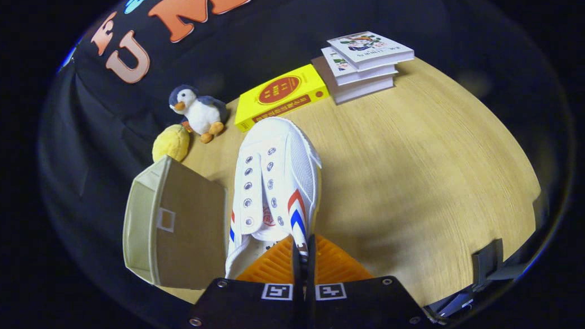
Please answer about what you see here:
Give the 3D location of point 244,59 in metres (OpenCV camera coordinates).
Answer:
(-0.186, -0.442, 0.564)

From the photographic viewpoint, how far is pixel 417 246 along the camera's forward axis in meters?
0.174

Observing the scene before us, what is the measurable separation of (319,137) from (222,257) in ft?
1.064

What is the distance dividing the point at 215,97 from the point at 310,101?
500mm

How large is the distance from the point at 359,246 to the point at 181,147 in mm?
602

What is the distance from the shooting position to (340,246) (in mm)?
223

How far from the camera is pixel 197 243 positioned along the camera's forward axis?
250mm

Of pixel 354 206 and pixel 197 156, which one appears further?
pixel 197 156

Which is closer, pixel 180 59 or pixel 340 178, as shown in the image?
pixel 340 178

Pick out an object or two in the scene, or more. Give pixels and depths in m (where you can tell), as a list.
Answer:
- yellow book (280, 96): 0.442 m
- plush penguin (198, 113): 0.489 m
- beige storage box (174, 226): 0.225 m
- white canvas shoe (275, 181)
- yellow plush ball (171, 143): 0.511 m
- wooden table (416, 187): 0.220 m

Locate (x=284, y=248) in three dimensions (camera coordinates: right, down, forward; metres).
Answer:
(-0.006, 0.067, 0.115)

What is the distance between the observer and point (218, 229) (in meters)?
0.308

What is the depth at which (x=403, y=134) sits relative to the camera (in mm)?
276

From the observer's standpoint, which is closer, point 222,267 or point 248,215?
point 248,215

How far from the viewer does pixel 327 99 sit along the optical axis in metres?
0.419

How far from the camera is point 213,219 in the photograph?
311 mm

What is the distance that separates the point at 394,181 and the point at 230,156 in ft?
1.229

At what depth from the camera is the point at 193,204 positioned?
0.283 meters
